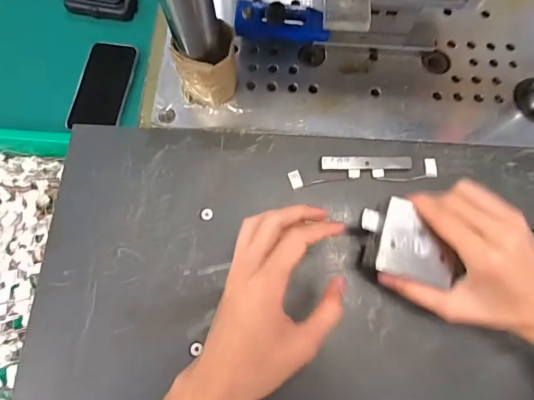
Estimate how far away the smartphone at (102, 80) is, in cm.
55.9
